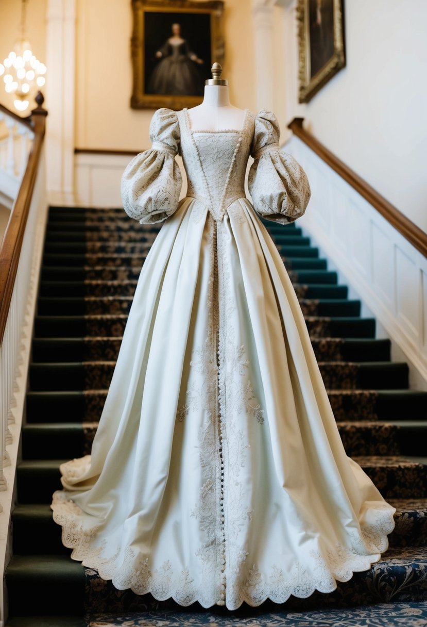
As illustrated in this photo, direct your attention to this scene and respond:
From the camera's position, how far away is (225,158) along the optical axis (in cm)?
228

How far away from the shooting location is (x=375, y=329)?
3.97m

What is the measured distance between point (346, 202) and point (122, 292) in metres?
1.73

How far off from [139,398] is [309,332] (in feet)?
6.36

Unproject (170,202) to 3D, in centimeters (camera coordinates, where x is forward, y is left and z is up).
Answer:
(219, 15, 40)

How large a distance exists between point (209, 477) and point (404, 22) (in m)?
3.09

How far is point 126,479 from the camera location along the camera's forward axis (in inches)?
88.0

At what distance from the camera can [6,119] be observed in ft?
17.5

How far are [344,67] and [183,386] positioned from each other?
11.8 feet

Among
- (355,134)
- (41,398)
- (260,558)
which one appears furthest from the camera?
(355,134)

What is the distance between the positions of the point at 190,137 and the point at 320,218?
2.83m

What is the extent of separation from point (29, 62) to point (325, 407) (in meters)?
5.17

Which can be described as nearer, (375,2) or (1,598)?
(1,598)

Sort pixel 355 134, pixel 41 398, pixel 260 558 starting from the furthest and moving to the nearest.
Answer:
pixel 355 134 → pixel 41 398 → pixel 260 558

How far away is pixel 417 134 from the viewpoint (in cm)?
355

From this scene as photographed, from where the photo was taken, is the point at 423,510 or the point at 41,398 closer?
the point at 423,510

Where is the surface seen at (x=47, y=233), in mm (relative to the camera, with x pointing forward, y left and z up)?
(5090, 1375, 660)

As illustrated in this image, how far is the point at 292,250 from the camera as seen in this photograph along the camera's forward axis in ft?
16.1

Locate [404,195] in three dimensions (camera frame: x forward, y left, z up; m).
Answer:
(3.74, -1.16, 0.72)

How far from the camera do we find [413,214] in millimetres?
3621

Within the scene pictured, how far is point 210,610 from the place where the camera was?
1940 mm

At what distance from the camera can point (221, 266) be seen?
7.13 ft
